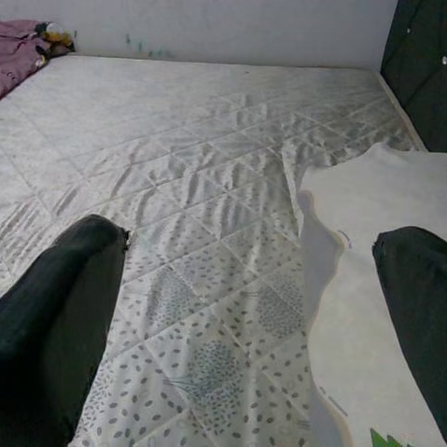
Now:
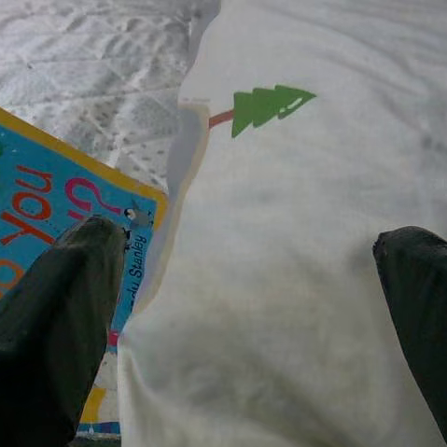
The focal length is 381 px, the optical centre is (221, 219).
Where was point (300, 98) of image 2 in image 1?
out of view
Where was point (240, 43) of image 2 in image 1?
[362, 349]
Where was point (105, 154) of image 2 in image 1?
[246, 373]
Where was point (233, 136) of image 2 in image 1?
out of view
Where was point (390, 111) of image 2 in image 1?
out of view
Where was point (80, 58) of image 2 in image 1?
[204, 243]
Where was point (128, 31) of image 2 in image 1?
[234, 188]
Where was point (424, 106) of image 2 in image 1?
out of view
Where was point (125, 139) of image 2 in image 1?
[257, 350]
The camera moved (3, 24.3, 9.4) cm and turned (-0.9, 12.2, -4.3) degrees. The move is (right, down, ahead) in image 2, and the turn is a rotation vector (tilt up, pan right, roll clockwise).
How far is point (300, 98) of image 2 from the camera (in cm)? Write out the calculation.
Match in image 1: out of view, so can't triangulate
Depth by eye ≈ 19.8 cm
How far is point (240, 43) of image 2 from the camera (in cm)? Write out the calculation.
Match in image 1: (362, 349)
Lens distortion: small
Corrected for the turn = (362, 349) rotated by (0.9, -12.2, 4.3) degrees = (266, 343)
Parallax in y = 343 - 43 = 300 px
Pixels from centre = 343 - 219 = 124 px
Depth = (focal length * move down - pixels from centre * move ahead) / parallax = (381 * 24.3 - 124 * 9.4) / 300 = (9258.3 - 1165.6) / 300 = 8092.7 / 300 = 27.0 cm
